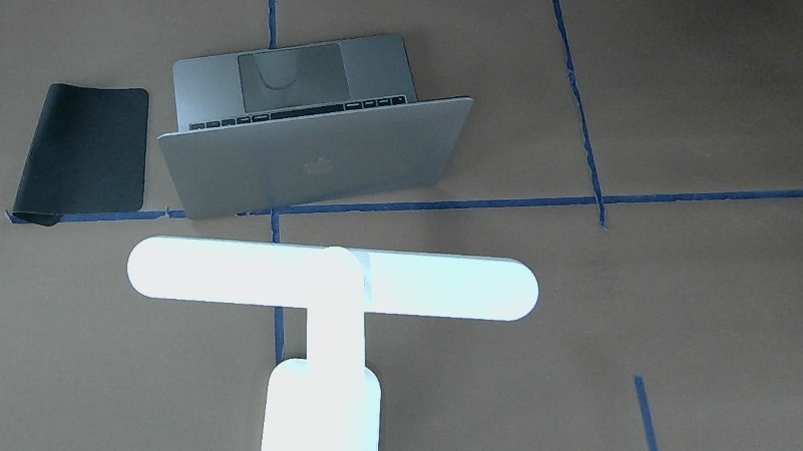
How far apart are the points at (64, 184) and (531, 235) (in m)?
0.568
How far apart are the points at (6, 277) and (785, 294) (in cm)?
90.9
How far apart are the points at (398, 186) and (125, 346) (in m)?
0.363
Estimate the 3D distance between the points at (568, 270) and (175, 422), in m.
0.478
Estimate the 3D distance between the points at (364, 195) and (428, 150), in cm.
12.6
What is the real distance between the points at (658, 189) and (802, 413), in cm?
28.1
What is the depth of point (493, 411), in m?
0.752
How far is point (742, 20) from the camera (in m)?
0.979
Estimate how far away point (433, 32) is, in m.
0.954
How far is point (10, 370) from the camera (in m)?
0.751
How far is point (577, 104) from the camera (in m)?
0.918
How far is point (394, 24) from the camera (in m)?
0.953
